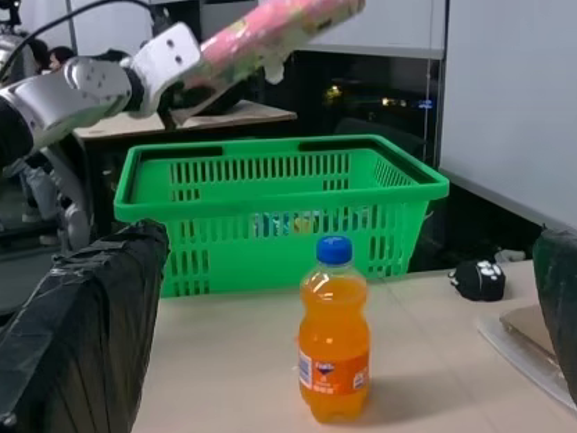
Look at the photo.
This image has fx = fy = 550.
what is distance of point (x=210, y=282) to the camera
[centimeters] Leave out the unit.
66.7
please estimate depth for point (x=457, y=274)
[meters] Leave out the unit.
0.647
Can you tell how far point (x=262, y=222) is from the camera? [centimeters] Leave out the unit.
64.9
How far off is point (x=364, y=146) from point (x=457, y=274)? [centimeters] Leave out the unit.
29.4
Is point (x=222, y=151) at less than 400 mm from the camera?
nope
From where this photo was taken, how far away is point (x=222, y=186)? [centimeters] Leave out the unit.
85.4
